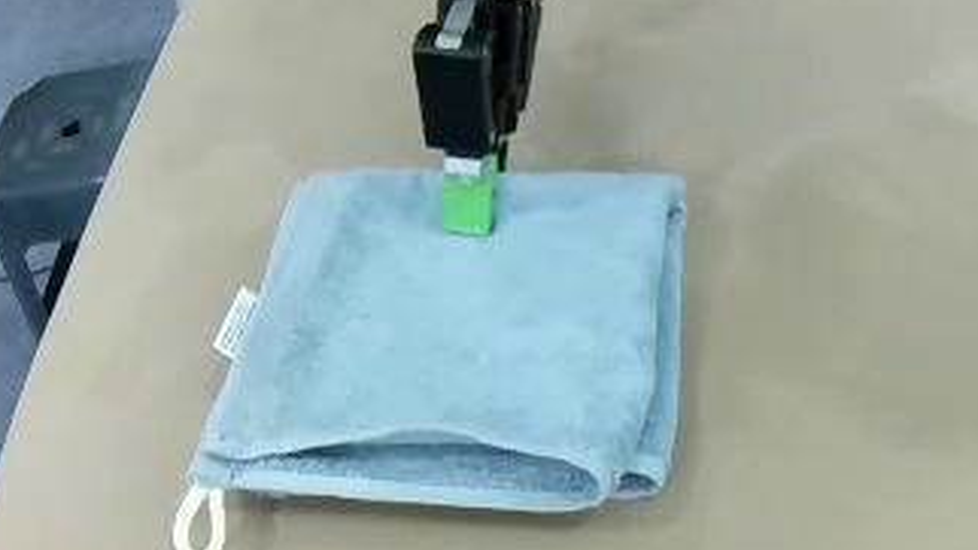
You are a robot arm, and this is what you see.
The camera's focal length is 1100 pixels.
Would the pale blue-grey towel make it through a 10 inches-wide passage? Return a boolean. True
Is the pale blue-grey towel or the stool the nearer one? The pale blue-grey towel.
